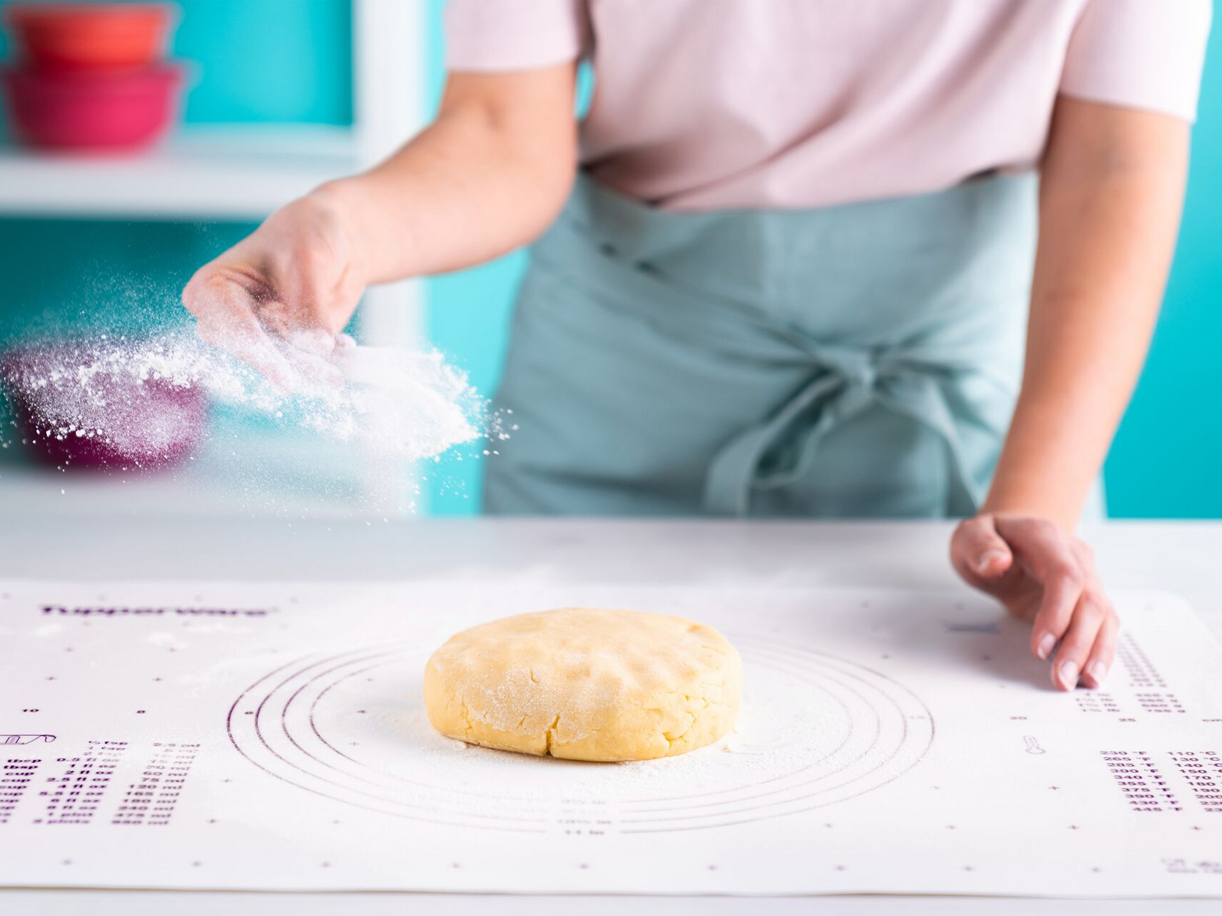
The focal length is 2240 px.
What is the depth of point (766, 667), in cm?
109.0
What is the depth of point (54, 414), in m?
1.006
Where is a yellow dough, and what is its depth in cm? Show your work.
Pixel: (586, 686)
Opposite edges: (425, 686), (740, 683)
Size in the image = √((740 − 425)² + (686 − 683)²) = 315 px
True size ≈ 14.0 cm
Distance from the camera = focal length × true size ÷ size in the image = 2240 × 14.0 ÷ 315 = 99.6 cm
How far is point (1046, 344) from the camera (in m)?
1.268
